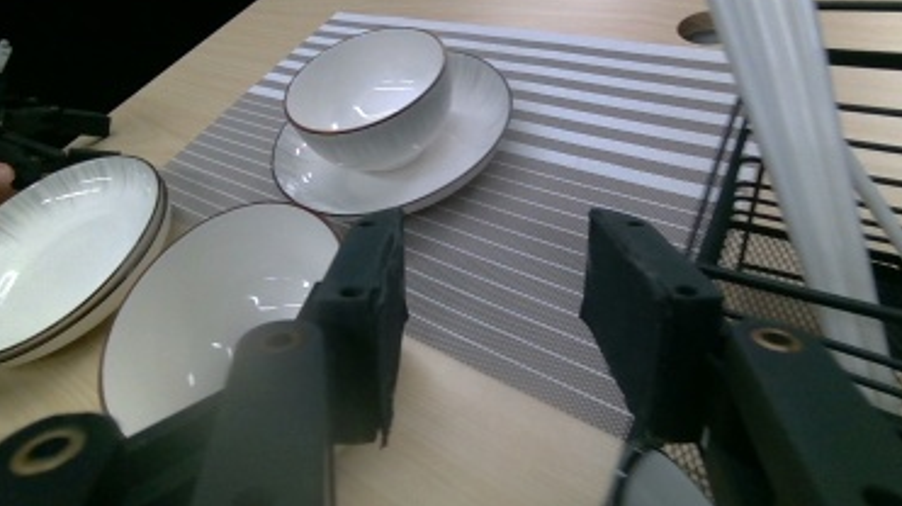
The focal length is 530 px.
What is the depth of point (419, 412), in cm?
26.8
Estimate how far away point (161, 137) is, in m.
0.515
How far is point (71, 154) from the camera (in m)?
0.452
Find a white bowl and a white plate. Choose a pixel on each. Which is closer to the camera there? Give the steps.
White bowl: pixel (368, 93), depth ≈ 38.3 cm
White plate: pixel (227, 283), depth ≈ 26.4 cm
Depths: 26.4 < 38.3
Closer: white plate
